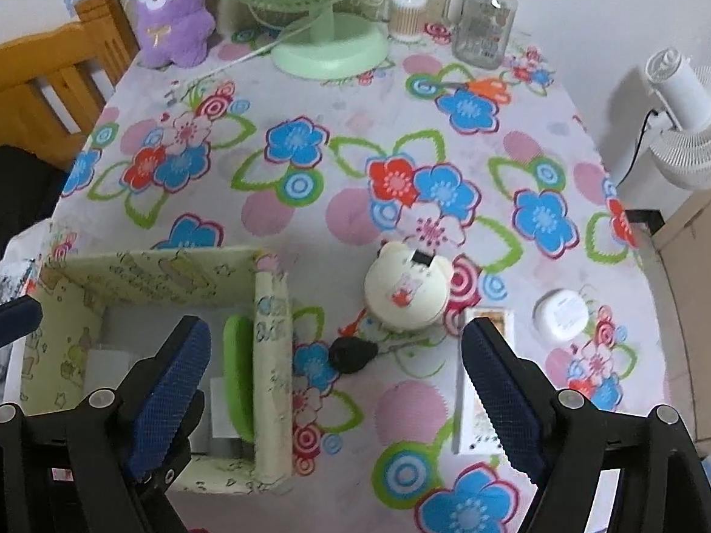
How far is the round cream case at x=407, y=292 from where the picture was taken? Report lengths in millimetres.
Depth: 309 millimetres.
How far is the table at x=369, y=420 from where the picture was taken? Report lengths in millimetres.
Depth: 262 millimetres.
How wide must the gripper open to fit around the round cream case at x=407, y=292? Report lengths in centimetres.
I'd estimate 7.3 centimetres.
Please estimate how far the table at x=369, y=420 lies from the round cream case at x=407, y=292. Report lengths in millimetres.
Looks like 112 millimetres.
